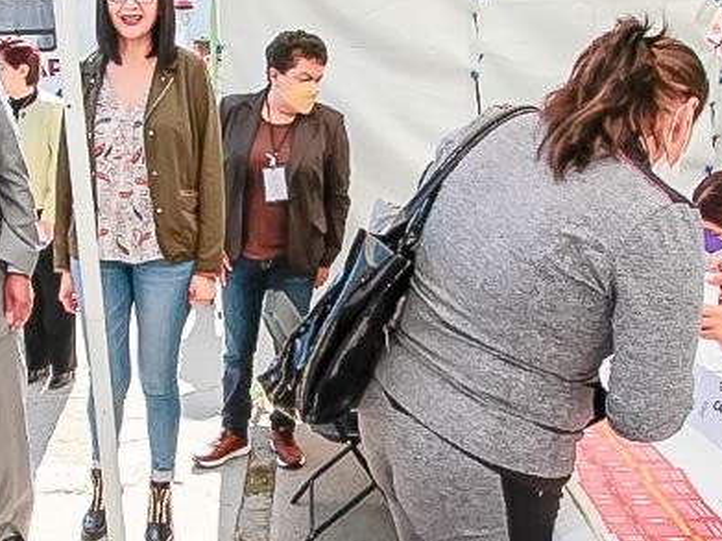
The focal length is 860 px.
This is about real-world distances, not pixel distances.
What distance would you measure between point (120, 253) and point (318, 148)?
0.90 m

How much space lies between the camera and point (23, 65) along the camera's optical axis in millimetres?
3979

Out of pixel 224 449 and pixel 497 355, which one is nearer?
pixel 497 355

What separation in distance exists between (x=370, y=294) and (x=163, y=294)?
1.40m

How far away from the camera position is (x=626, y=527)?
4.70 feet

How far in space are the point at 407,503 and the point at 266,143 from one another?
2016mm

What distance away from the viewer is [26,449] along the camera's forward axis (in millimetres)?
2496

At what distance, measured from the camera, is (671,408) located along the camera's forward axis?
1.20 m

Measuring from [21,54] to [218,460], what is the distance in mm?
2116

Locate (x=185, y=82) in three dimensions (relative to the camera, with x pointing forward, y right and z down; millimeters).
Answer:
(2543, -514, -548)

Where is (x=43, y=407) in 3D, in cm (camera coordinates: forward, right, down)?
(393, -146, 63)

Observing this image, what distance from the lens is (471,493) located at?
50.9 inches

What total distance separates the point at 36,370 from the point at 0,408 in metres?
1.84

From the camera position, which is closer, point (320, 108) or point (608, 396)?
point (608, 396)

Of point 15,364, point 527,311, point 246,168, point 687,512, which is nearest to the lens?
point 527,311

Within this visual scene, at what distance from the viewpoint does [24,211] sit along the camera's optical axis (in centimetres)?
230

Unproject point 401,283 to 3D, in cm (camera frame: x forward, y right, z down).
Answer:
(139, 7, 2)

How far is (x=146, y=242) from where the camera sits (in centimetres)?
257

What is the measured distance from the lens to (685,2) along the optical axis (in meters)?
4.10

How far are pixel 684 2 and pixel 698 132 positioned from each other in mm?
616

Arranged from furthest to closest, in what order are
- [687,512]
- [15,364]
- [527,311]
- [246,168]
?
[246,168] > [15,364] > [687,512] > [527,311]

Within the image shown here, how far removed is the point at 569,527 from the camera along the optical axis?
1.44 metres

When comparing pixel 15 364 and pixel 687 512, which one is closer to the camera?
pixel 687 512
